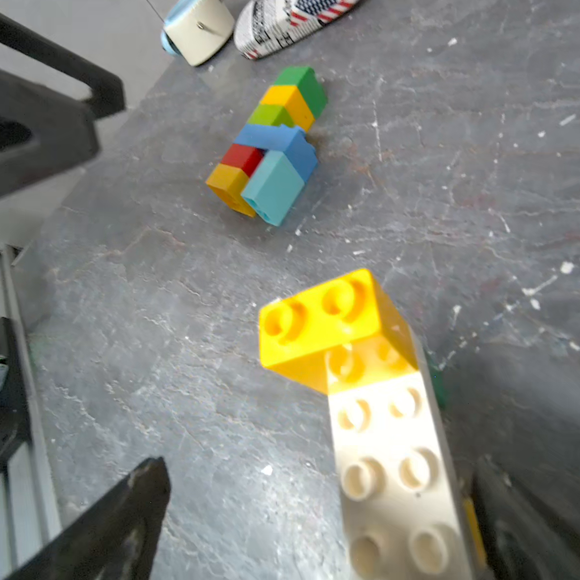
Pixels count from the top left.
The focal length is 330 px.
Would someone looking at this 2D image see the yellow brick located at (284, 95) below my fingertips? No.
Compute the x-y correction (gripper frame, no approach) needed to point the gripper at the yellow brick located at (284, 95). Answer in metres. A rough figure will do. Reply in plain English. To center the yellow brick located at (284, 95) on the tool axis, the gripper moves 0.03 m left and 0.09 m up.
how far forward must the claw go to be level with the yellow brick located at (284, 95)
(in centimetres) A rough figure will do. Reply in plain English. In the gripper's forward direction, the gap from the tips to the yellow brick located at (284, 95) measures 23 cm.
